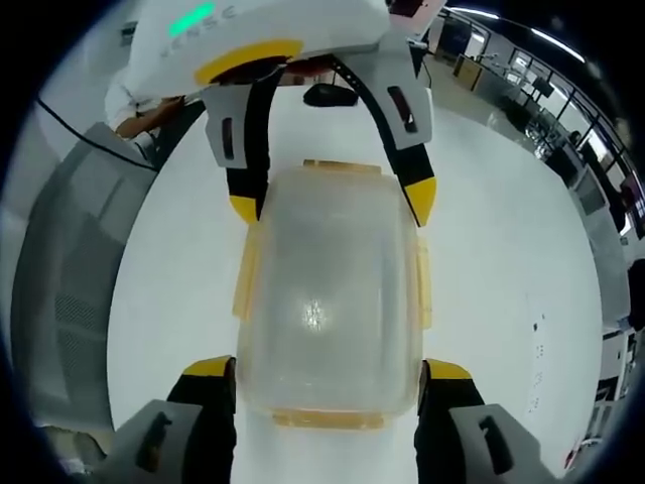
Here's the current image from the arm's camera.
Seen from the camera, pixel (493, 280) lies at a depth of 202 millimetres.
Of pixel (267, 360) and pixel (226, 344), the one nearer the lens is pixel (267, 360).
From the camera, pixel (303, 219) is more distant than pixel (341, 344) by 33 millimetres.
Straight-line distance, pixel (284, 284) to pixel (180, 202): 193 millimetres.
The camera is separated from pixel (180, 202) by 228 millimetres.
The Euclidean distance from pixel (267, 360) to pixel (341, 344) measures 58 millimetres.
